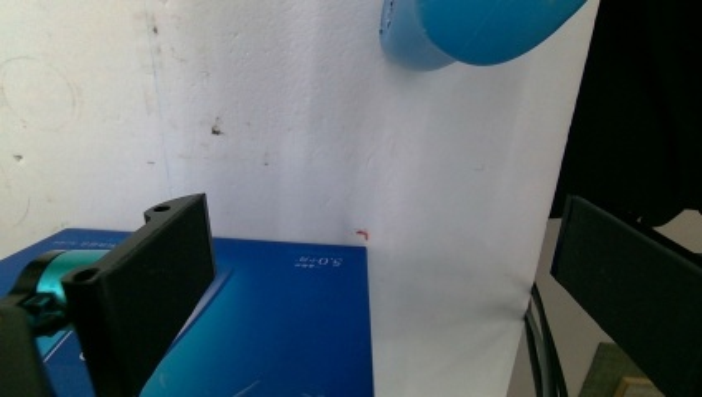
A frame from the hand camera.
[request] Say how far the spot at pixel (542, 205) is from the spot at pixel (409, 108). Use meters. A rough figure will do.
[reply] Roughly 0.13 meters in a straight line.
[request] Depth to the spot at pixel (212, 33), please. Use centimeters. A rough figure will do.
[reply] The spot at pixel (212, 33) sits about 24 centimeters away.
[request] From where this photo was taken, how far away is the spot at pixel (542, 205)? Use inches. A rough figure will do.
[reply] The spot at pixel (542, 205) sits about 11 inches away.
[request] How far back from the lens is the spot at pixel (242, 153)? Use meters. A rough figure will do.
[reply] About 0.27 meters.
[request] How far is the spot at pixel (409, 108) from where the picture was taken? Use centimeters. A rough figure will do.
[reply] It's roughly 26 centimeters from the lens.
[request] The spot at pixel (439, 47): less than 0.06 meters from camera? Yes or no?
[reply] No
